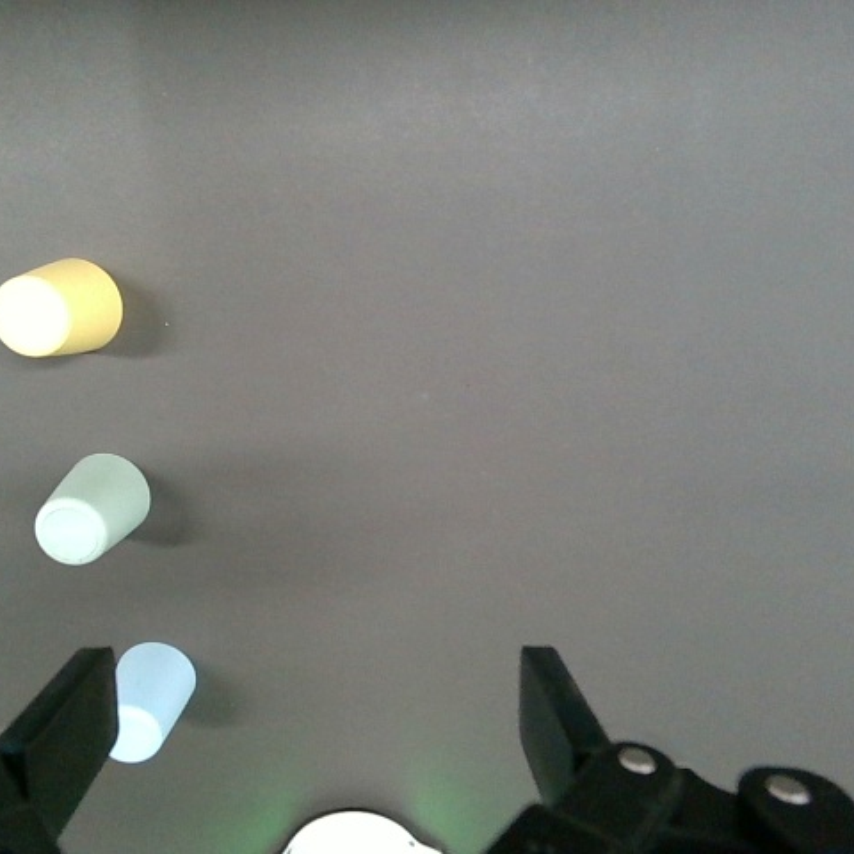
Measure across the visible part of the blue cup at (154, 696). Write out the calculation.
Real size: about 10.3 cm
Edges: (149, 758), (159, 643)
Apparent size = sqrt((159 - 149)^2 + (758 - 643)^2) = 115 px
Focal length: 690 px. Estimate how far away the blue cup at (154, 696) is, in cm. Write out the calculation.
Distance from the camera = focal length * real size / apparent size = 690 * 10.3 / 115 = 61.8 cm
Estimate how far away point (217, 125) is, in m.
0.522
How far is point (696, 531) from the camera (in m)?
0.611
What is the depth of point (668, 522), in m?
0.609
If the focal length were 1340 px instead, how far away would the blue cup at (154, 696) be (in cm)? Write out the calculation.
Distance from the camera = focal length * real size / apparent size = 1340 * 10.3 / 115 = 120.0 cm
